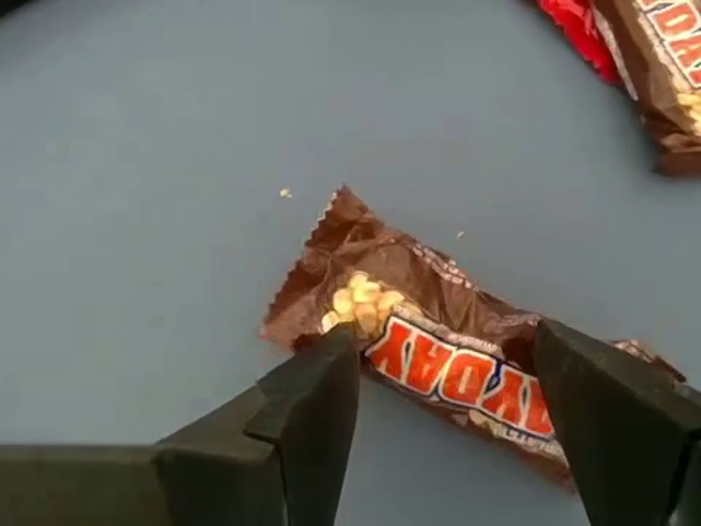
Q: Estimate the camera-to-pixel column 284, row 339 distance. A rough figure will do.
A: 0.11m from the camera.
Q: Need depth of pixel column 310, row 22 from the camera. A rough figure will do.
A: Its depth is about 0.16m.
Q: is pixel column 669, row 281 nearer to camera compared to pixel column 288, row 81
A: yep
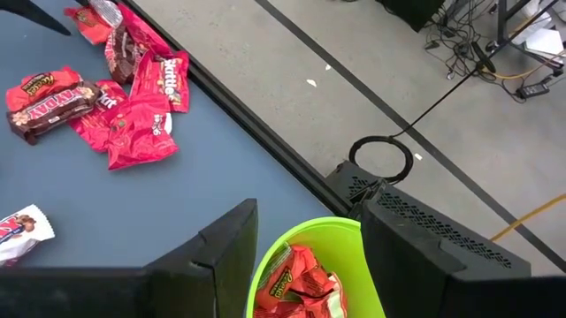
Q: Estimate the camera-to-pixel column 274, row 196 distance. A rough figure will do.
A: 0.36m from the camera.
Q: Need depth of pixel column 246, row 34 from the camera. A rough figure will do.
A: Its depth is about 1.60m.
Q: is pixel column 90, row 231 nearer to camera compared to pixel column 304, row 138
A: yep
